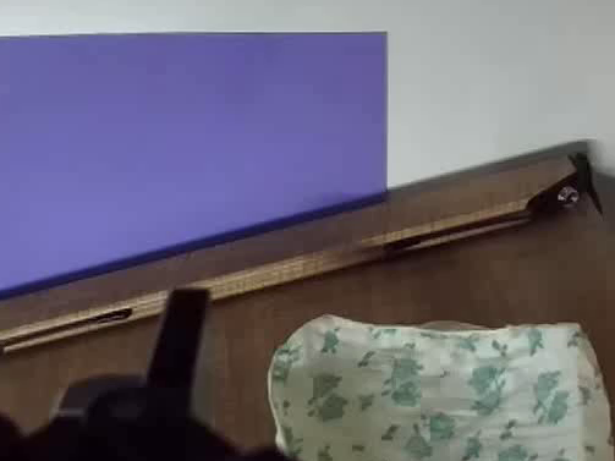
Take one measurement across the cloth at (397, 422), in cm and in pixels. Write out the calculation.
Actual span ≈ 15.0 cm
Edge pixels: (273, 418), (611, 429)
Span in pixels = √((611 − 273)² + (429 − 418)²) = 338 px
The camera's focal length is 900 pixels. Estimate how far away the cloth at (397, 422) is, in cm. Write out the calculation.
Distance = focal length × actual span / span in pixels = 900 × 15.0 / 338 = 39.9 cm
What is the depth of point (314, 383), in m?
0.436
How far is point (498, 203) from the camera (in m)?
0.507
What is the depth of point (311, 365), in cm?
43.8
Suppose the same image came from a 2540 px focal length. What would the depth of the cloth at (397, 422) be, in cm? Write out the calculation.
Distance = focal length × actual span / span in pixels = 2540 × 15.0 / 338 = 112.7 cm
